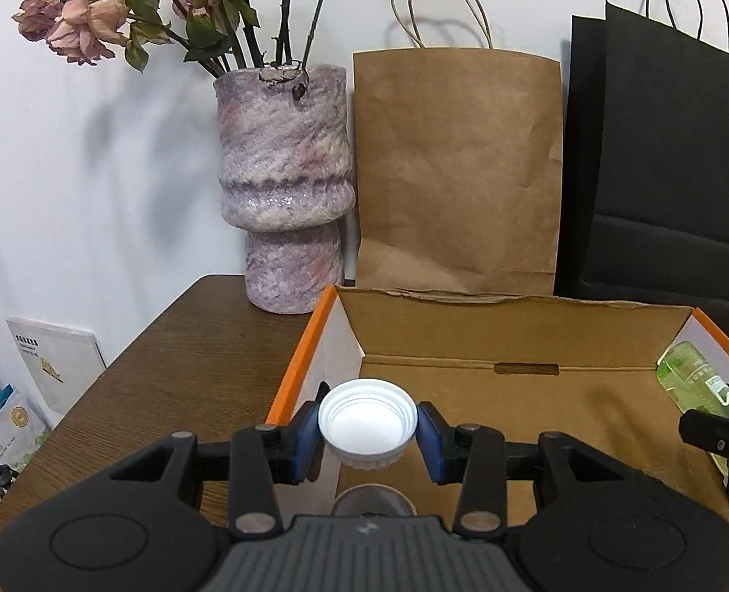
The camera's distance to the spot at (166, 65) comes out to 15.3 in.
The depth gap between the spot at (145, 382) and the farther spot at (368, 184) is 3.4 in.
The distance of the spot at (338, 35) from the spot at (539, 544) is about 17.6 in.
Seen from the camera, the spot at (539, 544) lies at a depth of 1.9 in.
The spot at (667, 191) sits 10.2 in from the camera.
